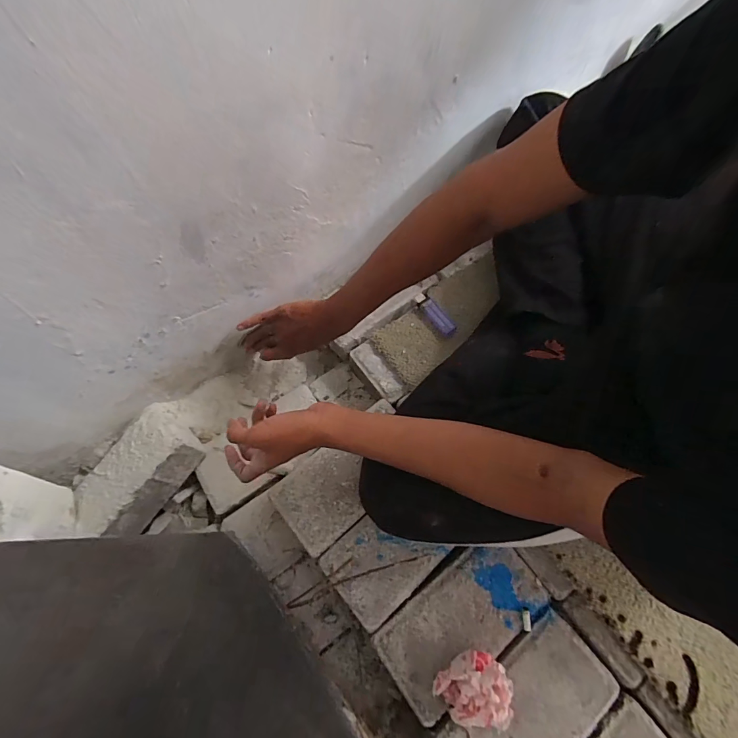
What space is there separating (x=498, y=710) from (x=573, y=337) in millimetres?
409

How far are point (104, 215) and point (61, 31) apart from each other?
0.13 m

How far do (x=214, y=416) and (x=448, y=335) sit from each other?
1.319 ft

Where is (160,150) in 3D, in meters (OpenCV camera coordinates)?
(-0.181, -0.189, 0.330)

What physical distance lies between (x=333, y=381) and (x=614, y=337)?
15.60 inches

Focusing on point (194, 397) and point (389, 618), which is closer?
point (389, 618)

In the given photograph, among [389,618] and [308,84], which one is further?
[389,618]

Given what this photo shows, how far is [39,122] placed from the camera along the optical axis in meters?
0.27

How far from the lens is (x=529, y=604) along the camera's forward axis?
46.8cm

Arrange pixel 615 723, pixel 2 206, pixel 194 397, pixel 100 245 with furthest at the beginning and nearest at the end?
pixel 194 397
pixel 615 723
pixel 100 245
pixel 2 206

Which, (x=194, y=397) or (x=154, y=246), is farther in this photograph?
(x=194, y=397)

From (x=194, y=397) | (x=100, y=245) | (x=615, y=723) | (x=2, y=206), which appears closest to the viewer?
(x=2, y=206)

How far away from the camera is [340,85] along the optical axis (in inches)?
15.22

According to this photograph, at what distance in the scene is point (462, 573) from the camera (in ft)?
1.56

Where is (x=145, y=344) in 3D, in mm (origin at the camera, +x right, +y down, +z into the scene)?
(-286, -31, 485)

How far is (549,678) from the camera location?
17.03 inches

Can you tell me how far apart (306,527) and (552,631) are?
321 mm

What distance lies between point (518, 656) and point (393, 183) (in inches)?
24.53

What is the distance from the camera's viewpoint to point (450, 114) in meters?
0.52

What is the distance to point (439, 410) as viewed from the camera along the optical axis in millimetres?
491

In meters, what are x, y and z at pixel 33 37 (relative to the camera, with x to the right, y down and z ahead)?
(-0.211, -0.209, 0.239)

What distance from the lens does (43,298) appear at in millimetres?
366

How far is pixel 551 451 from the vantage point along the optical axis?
14.87 inches
